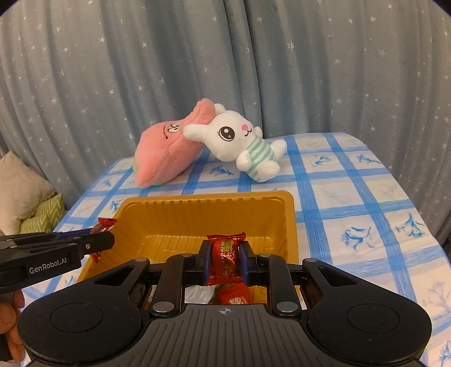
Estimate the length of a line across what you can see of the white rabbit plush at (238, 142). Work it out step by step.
Actual span ≈ 15.2 cm
Opposite edges: (208, 124), (280, 167)
Apparent span = √((280 - 208)² + (167 - 124)²) = 84 px
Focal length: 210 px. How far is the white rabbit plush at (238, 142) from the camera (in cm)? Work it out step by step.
Depth = focal length · actual span / apparent span = 210 · 15.2 / 84 = 38.0 cm
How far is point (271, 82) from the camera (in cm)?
52.3
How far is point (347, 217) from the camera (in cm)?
29.6
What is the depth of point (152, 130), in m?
0.44
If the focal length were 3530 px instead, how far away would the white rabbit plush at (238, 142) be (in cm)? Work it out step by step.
Depth = focal length · actual span / apparent span = 3530 · 15.2 / 84 = 638.8 cm
